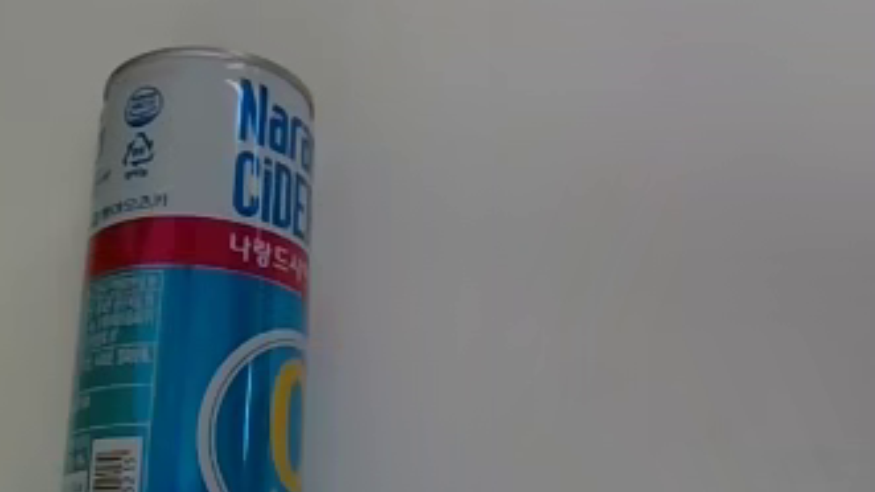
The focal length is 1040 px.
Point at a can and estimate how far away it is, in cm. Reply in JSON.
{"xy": [194, 350], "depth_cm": 21.4}
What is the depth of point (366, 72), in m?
0.28
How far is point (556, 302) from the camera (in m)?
0.25
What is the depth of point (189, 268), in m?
0.22
